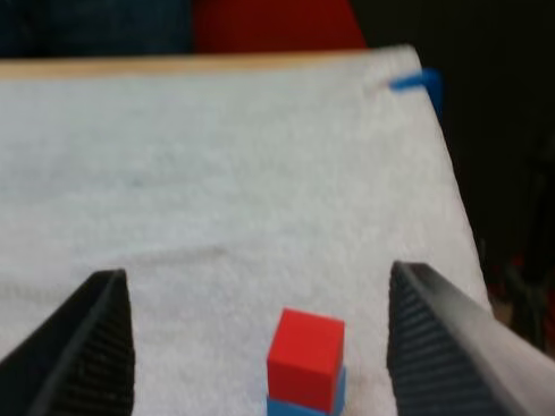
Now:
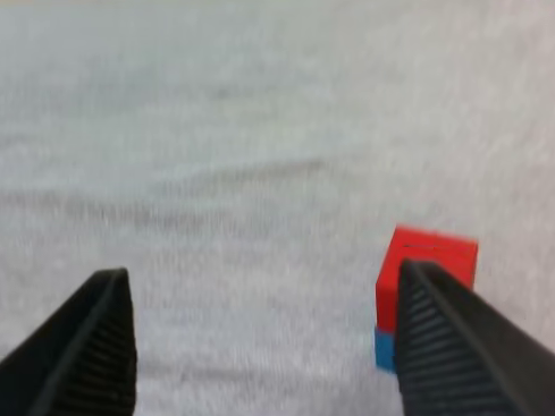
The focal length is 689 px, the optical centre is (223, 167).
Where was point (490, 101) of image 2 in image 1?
[361, 196]
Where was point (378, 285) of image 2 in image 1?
[269, 360]
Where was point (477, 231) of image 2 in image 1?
[348, 311]
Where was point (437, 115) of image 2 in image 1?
[319, 207]
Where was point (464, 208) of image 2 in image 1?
[340, 290]
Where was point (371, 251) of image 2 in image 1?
[265, 329]
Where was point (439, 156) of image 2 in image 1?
[320, 245]
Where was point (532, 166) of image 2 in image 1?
[393, 254]
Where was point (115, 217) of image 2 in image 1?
[40, 300]
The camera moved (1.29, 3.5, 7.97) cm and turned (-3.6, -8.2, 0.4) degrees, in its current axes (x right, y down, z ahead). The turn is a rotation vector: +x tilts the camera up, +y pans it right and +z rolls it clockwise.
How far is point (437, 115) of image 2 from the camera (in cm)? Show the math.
In image 1: (319, 207)
Lens distortion: small
With the camera's turn undone = (319, 207) rotated by (3.6, 8.2, -0.4) degrees = (422, 163)
Disparity in y = 163 − 115 = 48 px
Pixels from centre = 163 − 167 = -4 px
Depth = (focal length × move down − pixels from centre × move ahead) / disparity = (689 × 3.5 − (-4) × 7.97) / 48 = (2411.5 − (-31.88)) / 48 = 2443.38 / 48 = 50.9 cm
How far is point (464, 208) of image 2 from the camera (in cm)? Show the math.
In image 1: (340, 290)
Lens distortion: small
With the camera's turn undone = (340, 290) rotated by (3.6, 8.2, -0.4) degrees = (444, 248)
Disparity in y = 248 − 208 = 40 px
Pixels from centre = 248 − 167 = 81 px
Depth = (focal length × move down − pixels from centre × move ahead) / disparity = (689 × 3.5 − 81 × 7.97) / 40 = (2411.5 − 645.57) / 40 = 1765.93 / 40 = 44.1 cm
